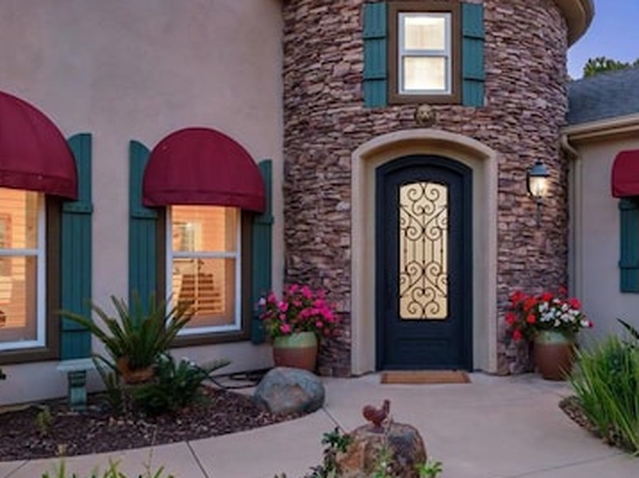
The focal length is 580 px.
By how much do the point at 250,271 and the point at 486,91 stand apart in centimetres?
367

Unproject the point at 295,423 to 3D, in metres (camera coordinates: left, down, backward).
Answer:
(0.18, 1.59, -5.12)

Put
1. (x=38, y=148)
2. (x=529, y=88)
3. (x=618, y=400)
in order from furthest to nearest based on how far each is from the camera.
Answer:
1. (x=529, y=88)
2. (x=38, y=148)
3. (x=618, y=400)

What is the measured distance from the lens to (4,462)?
14.6 feet

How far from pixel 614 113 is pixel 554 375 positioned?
3733 millimetres

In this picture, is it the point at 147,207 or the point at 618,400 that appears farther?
the point at 147,207

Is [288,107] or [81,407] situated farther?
[288,107]

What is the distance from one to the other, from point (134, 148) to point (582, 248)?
5913 millimetres

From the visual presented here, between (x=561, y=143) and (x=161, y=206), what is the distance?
5.17 meters

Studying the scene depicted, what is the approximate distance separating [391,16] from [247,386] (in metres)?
4.62

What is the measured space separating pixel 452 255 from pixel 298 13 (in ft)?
12.0

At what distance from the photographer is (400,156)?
23.5ft

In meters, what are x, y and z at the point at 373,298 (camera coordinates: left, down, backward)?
(-0.69, 0.73, -7.14)

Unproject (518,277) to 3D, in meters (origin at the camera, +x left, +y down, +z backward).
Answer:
(-2.47, 0.47, -6.94)

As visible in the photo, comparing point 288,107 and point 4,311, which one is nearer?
point 4,311

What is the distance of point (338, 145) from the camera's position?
7114 millimetres

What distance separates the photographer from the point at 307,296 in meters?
7.00

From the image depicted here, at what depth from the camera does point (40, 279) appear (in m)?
6.33

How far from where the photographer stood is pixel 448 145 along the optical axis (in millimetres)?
7006

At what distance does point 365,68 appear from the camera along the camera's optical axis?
7.04 m

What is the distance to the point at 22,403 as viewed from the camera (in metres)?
6.13

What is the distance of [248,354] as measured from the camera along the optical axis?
24.5 ft

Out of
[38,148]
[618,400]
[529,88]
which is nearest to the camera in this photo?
[618,400]
